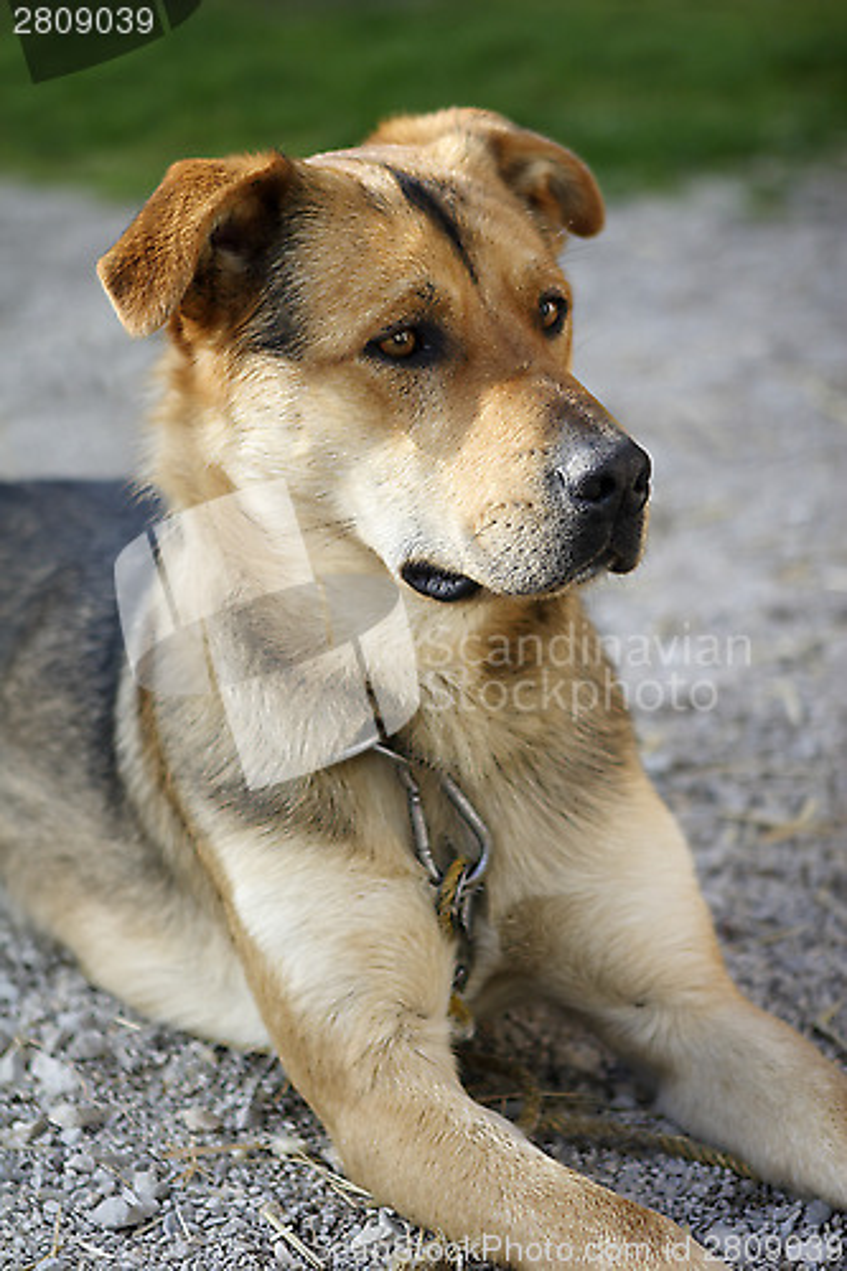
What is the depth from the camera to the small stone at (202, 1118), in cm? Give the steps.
Opposite edges: (181, 1120), (219, 1120)
Actual size across the line of sight ≈ 8.6 cm
Size in the image = 219 - 181 = 38 px
Focal length ≈ 1410 px
Depth = focal length × actual size / size in the image = 1410 × 8.6 / 38 = 319.1 cm
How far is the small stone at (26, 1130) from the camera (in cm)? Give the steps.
Opposite edges: (4, 1139), (48, 1124)
Actual size across the line of sight ≈ 10.3 cm
Size in the image = √((48 - 4)² + (1139 - 1124)²) = 46 px
Depth = focal length × actual size / size in the image = 1410 × 10.3 / 46 = 315.7 cm
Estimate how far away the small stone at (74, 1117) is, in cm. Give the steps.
Opposite edges: (48, 1115), (106, 1119)
Actual size across the line of sight ≈ 13.2 cm
Size in the image = √((106 - 48)² + (1119 - 1115)²) = 58 px
Depth = focal length × actual size / size in the image = 1410 × 13.2 / 58 = 320.9 cm
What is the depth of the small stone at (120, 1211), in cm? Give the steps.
Opposite edges: (92, 1210), (151, 1219)
Actual size across the line of sight ≈ 12.3 cm
Size in the image = √((151 - 92)² + (1219 - 1210)²) = 60 px
Depth = focal length × actual size / size in the image = 1410 × 12.3 / 60 = 289.1 cm
